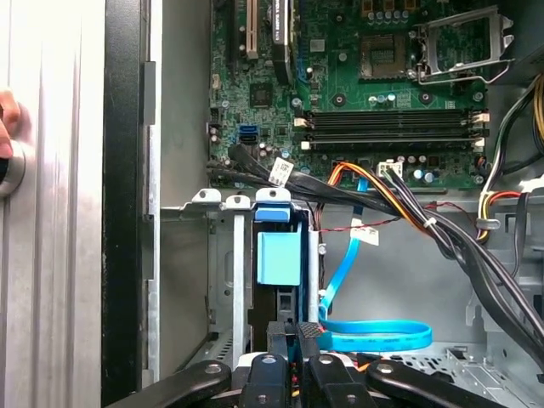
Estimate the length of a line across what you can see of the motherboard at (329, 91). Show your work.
Real size ≈ 24.5 cm
Edge pixels: (210, 88), (485, 97)
Size in the image = √((485 − 210)² + (97 − 88)²) = 275 px
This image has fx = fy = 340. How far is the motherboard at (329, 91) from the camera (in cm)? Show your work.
Depth = focal length × real size / size in the image = 340 × 24.5 / 275 = 30.3 cm
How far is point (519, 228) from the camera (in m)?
0.224
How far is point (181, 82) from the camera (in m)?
0.261
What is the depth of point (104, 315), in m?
0.162
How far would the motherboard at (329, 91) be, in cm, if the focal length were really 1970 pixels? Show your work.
Depth = focal length × real size / size in the image = 1970 × 24.5 / 275 = 175.5 cm
